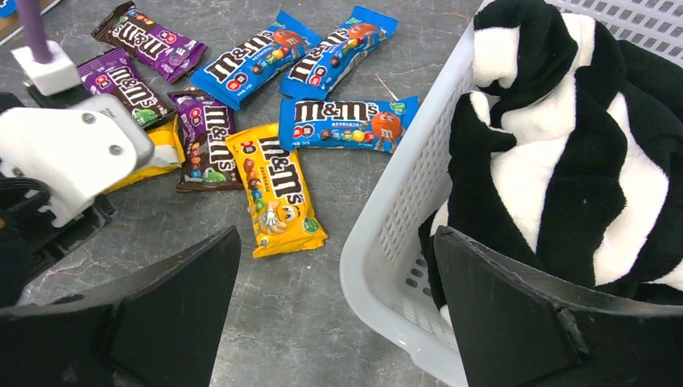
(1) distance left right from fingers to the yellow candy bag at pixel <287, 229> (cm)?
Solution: 4.2 cm left
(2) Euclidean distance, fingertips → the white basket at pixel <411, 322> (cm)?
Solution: approximately 8.1 cm
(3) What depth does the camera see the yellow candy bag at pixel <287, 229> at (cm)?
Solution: approximately 29.3 cm
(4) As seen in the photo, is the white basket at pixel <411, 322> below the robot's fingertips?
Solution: yes
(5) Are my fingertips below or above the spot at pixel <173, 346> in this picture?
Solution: above
